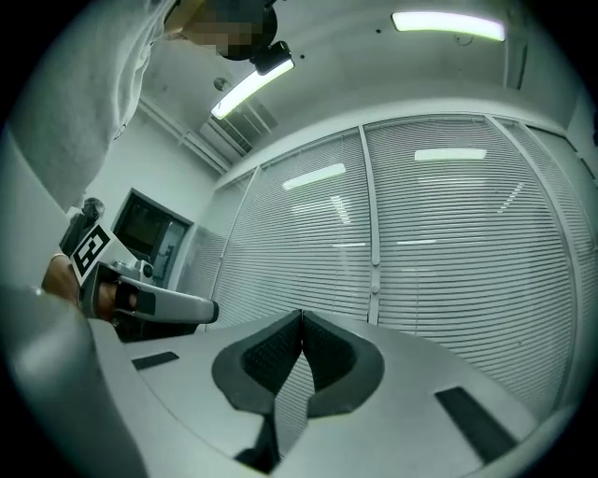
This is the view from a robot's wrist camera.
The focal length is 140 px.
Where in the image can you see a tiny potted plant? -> not in this picture
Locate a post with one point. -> (374, 271)
